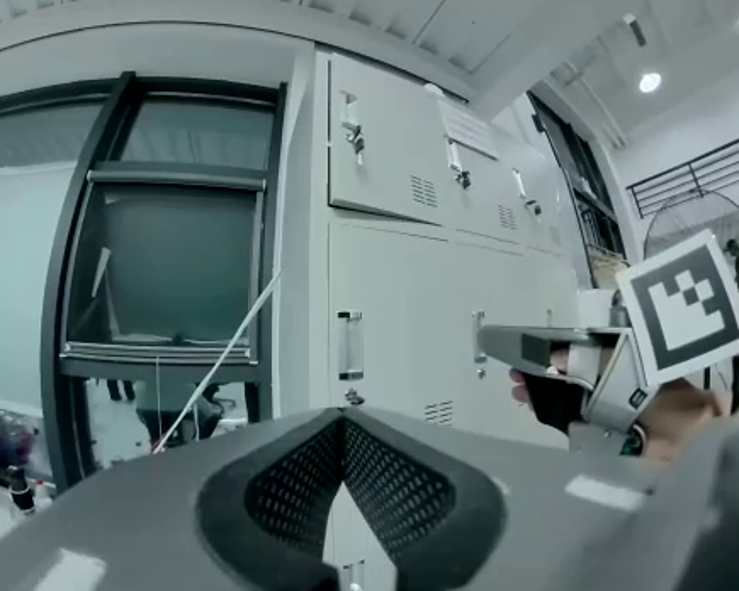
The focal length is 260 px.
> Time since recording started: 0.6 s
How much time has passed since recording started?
0.6 s
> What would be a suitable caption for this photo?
A gripper's view of a room with pale metal lockers, a dark-framed window and a hand holding a device with a square marker.
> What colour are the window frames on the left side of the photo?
The window frames are dark grey or black.
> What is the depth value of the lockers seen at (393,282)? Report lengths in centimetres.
44.8
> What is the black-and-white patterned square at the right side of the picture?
A fiducial marker tag
